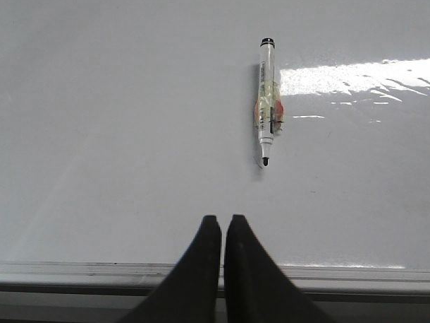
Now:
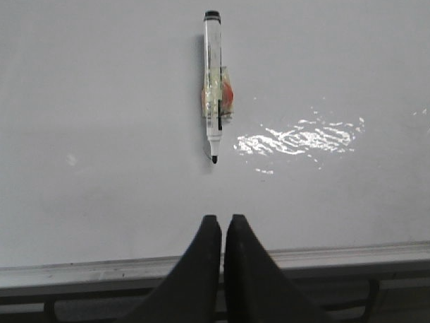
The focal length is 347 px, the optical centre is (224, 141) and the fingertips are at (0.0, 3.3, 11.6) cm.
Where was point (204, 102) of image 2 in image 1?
[257, 112]
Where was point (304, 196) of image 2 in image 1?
[357, 209]
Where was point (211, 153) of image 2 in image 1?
[262, 157]
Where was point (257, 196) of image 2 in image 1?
[307, 206]
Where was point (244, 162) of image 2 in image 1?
[294, 173]
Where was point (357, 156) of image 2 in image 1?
[413, 171]
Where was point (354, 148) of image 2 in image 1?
[409, 163]
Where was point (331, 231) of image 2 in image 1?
[389, 251]
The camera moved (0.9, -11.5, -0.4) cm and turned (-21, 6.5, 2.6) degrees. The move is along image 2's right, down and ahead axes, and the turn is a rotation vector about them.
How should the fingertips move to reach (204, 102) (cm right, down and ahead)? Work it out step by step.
Same point in image 1: (257, 112)
Lens distortion: small
Corrected for the turn = (257, 112) rotated by (21, -6.5, -2.6) degrees = (214, -27)
Shift in y = -27 - 102 = -129 px
Pixels from centre = -27 - 141 = -168 px
Depth = (focal length * move down - pixels from centre * move ahead) / shift = (347 * (-11.5) - (-168) * (-0.4)) / (-129) = (-3990.5 - 67.2) / (-129) = -4057.7 / (-129) = 31.5 cm
Right of the camera = (x - centre x) * depth / focal length = (204 - 224) * 31.5 / 347 = -1.8 cm
Down from the camera = (y - centre y) * depth / focal length = (102 - 141) * 31.5 / 347 = -3.5 cm
Offset = (right, down, depth) - fingertips = (-1.8, -3.5, 31.5) - (0.0, 3.3, 11.6) = (-1.8, -6.8, 19.9) cm
Between the fingers? no
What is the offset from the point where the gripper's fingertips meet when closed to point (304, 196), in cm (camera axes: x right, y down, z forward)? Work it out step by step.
Same point in image 1: (357, 209)
Lens distortion: small
Corrected for the turn = (357, 209) rotated by (21, -6.5, -2.6) degrees = (313, 75)
Shift in y = 75 - 196 = -121 px
Pixels from centre = 75 - 141 = -66 px
Depth = (focal length * move down - pixels from centre * move ahead) / shift = (347 * (-11.5) - (-66) * (-0.4)) / (-121) = (-3990.5 - 26.4) / (-121) = -4016.9 / (-121) = 33.2 cm
Right of the camera = (x - centre x) * depth / focal length = (304 - 224) * 33.2 / 347 = 7.7 cm
Down from the camera = (y - centre y) * depth / focal length = (196 - 141) * 33.2 / 347 = 5.3 cm
Offset = (right, down, depth) - fingertips = (7.7, 5.3, 33.2) - (0.0, 3.3, 11.6) = (7.7, 2.0, 21.6) cm
Between the fingers? no
